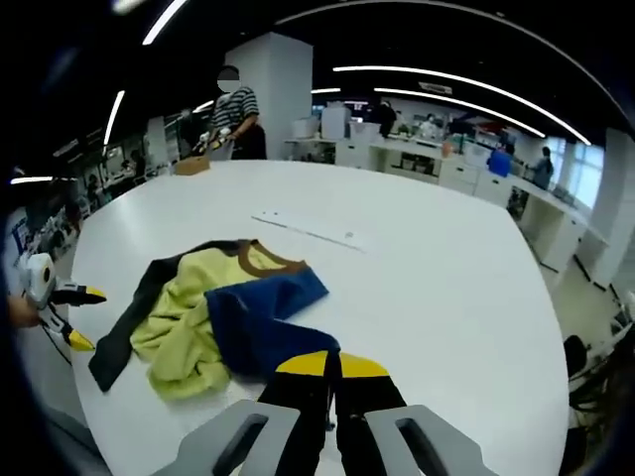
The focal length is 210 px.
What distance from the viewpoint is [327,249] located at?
393 millimetres

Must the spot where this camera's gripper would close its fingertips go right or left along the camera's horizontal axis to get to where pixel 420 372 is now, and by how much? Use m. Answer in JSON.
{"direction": "right", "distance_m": 0.093}

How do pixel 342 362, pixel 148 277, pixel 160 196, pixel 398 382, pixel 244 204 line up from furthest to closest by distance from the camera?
pixel 160 196
pixel 244 204
pixel 148 277
pixel 398 382
pixel 342 362

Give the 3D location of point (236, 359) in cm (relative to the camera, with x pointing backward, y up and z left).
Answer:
(-18.9, -11.0, 9.7)

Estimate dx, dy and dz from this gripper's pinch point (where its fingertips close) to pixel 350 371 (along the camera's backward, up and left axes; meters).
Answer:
(0.045, 0.005, 0.002)

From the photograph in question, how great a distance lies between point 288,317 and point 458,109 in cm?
638.8

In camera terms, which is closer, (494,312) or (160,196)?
(494,312)

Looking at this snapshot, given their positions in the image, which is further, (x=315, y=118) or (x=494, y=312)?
(x=315, y=118)

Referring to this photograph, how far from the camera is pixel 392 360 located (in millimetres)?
213

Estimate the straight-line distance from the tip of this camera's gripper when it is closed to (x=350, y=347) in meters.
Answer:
0.115

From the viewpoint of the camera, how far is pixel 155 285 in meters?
0.241

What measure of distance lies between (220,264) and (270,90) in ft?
9.067

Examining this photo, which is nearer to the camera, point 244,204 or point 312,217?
point 312,217

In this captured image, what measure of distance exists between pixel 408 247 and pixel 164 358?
431 millimetres

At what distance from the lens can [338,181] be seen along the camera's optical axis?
2.447 feet

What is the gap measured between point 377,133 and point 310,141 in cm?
79.5

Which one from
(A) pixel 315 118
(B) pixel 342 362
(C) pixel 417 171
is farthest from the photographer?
(C) pixel 417 171

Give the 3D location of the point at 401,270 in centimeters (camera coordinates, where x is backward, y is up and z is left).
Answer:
(-34.5, -2.5, -12.4)

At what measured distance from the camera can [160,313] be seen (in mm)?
215

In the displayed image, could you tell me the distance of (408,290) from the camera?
1.005 feet

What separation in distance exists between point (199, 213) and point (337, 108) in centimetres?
213.0

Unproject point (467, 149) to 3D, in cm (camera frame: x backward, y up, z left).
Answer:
(-159.4, 108.3, -141.1)

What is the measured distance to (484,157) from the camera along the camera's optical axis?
5.013 ft

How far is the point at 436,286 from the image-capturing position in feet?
1.022

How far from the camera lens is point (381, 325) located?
0.254 meters

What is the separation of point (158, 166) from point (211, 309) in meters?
5.710

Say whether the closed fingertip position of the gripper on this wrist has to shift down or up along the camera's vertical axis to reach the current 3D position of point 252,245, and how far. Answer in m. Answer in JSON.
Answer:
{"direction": "up", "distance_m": 0.075}
